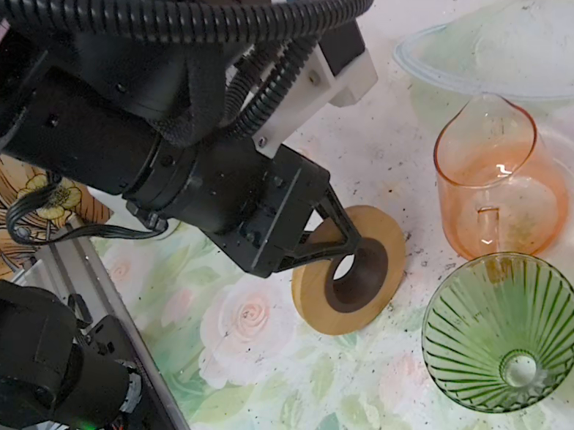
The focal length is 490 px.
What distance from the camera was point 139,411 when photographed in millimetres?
486

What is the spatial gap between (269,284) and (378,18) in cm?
36.2

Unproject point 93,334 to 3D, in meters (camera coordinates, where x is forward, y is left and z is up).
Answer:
(0.585, 0.195, -0.124)

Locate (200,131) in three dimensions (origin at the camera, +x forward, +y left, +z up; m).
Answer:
(0.234, 0.033, 0.031)

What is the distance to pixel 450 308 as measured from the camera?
11.58 inches

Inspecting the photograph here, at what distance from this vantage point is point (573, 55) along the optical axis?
0.45m

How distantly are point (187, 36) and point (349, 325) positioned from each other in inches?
10.88

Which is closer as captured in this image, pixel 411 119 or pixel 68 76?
pixel 68 76

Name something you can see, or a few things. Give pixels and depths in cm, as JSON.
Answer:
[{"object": "dripper", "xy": [501, 332], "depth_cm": 30.5}]

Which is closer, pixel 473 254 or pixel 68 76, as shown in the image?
pixel 68 76

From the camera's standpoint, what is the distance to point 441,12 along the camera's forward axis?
0.59 meters

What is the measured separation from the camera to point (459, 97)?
0.50 metres

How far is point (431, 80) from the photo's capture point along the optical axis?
0.54 meters

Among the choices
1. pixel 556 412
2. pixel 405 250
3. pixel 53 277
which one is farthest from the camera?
pixel 53 277

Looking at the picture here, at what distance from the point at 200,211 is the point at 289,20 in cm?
12.3

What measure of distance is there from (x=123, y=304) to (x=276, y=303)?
206mm

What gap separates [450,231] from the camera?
38.8 cm

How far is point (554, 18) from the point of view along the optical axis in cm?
48.8
